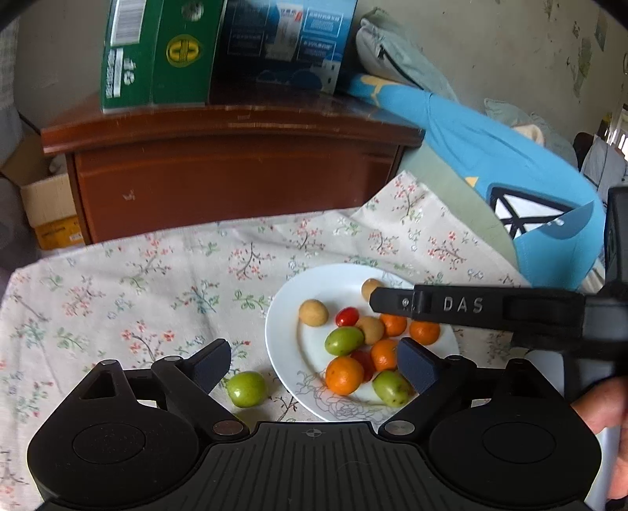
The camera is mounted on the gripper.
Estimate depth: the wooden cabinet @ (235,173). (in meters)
0.326 m
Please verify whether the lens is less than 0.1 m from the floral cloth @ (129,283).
No
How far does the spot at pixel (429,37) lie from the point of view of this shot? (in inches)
25.0 in
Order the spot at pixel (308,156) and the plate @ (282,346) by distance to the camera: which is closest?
The plate @ (282,346)
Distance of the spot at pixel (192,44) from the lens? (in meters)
0.193 m
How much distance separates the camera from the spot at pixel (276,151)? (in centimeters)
32.8 cm
